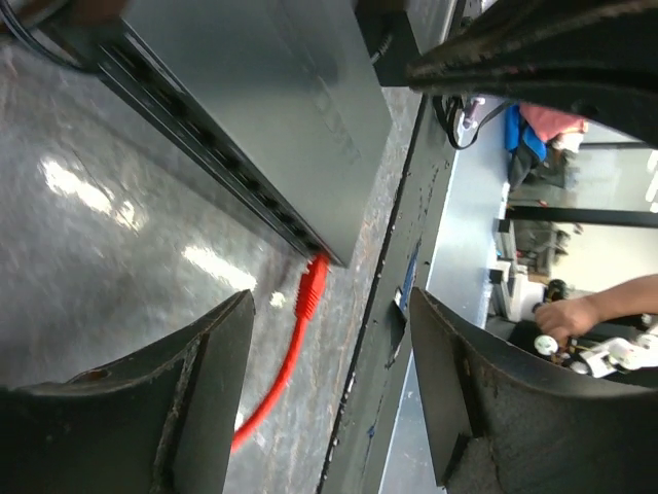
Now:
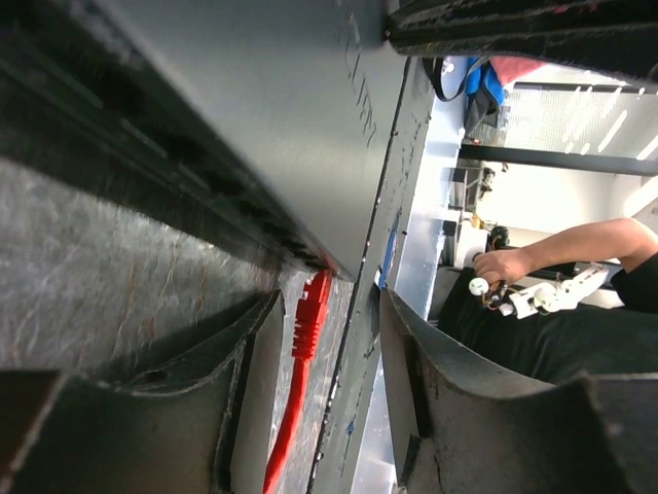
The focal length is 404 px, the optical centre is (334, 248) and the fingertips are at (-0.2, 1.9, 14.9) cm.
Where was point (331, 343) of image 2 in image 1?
[345, 337]
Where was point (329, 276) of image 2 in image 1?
[325, 256]
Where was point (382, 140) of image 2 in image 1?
[370, 164]
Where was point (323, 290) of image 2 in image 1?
[320, 264]
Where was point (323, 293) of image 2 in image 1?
[320, 267]
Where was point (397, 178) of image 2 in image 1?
[414, 213]
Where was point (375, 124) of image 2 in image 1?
[359, 151]
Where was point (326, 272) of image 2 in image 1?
[322, 254]
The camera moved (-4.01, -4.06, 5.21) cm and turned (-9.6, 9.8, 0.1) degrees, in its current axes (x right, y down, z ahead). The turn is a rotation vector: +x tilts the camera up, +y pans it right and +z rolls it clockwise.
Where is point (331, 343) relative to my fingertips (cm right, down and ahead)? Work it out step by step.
In image 1: (345, 337)
Lens distortion: small
With the camera's turn undone = (345, 337) rotated by (9.6, -9.8, -0.1) degrees = (276, 268)
Shift in y = 268 − 343 = -75 px
Pixels from centre = 268 − 248 = 20 px
Depth = (focal length × move down − pixels from centre × move ahead) / shift = (404 × (-4.06) − 20 × 5.21) / (-75) = (-1640.24 − 104.2) / (-75) = -1744.44 / (-75) = 23.3 cm
Right of the camera = (x − centre x) × depth / focal length = (331 − 334) × 23.3 / 404 = -0.2 cm
Down from the camera = (y − centre y) × depth / focal length = (343 − 248) × 23.3 / 404 = 5.5 cm
Offset = (right, down, depth) − fingertips = (-0.2, 5.5, 23.3) − (-0.2, 1.9, 14.9) = (0.0, 3.6, 8.4) cm
Would the fingertips close on that exact spot? no
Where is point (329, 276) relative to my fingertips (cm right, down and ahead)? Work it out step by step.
In image 1: (325, 256)
Lens distortion: small
With the camera's turn undone = (325, 256) rotated by (9.6, -9.8, -0.1) degrees = (254, 187)
Shift in y = 187 − 276 = -89 px
Pixels from centre = 187 − 248 = -61 px
Depth = (focal length × move down − pixels from centre × move ahead) / shift = (404 × (-4.06) − (-61) × 5.21) / (-89) = (-1640.24 − (-317.81)) / (-89) = -1322.43 / (-89) = 14.9 cm
Right of the camera = (x − centre x) × depth / focal length = (329 − 334) × 14.9 / 404 = -0.2 cm
Down from the camera = (y − centre y) × depth / focal length = (276 − 248) × 14.9 / 404 = 1.0 cm
Offset = (right, down, depth) − fingertips = (-0.2, 1.0, 14.9) − (-0.2, 1.9, 14.9) = (0.0, -0.9, 0.0) cm
Would the fingertips close on that exact spot? maybe
